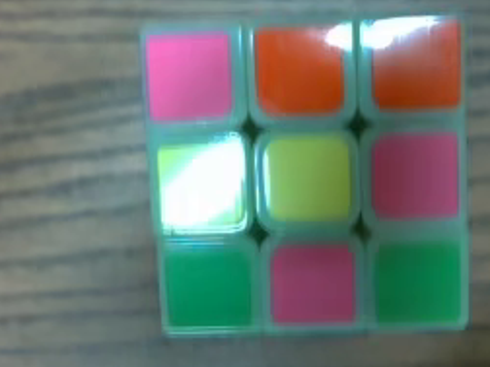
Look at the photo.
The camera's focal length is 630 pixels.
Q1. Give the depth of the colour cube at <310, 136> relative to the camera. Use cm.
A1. Approximately 10.8 cm.

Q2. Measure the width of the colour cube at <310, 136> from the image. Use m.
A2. Approximately 0.054 m.

